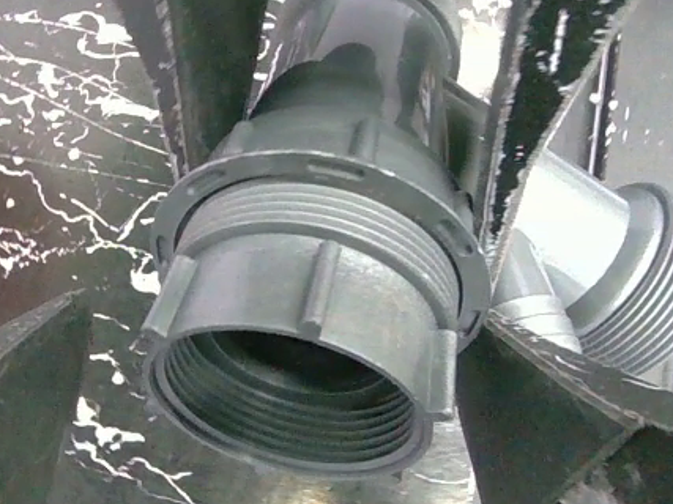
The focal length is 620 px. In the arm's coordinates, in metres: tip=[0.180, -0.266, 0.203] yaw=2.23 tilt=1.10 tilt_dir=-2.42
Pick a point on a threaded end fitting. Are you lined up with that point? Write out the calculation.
Threaded end fitting: pixel (665, 309)
Spot straight below the gripper: (265, 307)
Gap right in the picture ≈ 0.095 m
Gap up in the picture ≈ 0.000 m
Picture right, in the arm's axes = (cos(yaw), sin(yaw)) = (cos(2.23), sin(2.23)) = (-0.612, 0.790)
Picture up, in the arm's axes = (-sin(yaw), cos(yaw)) = (-0.790, -0.612)
Move = gap right * picture right + gap up * picture up = 0.095 * (-0.612, 0.790) + 0.000 * (-0.790, -0.612) = (-0.058, 0.075) m
New position = tip + move = (0.180, -0.266) + (-0.058, 0.075) = (0.122, -0.191) m
Length of the move = sqrt((-0.058)^2 + 0.075^2) = 0.095 m
Lined up (within 0.02 m)? 0.095 >= 0.02, so no
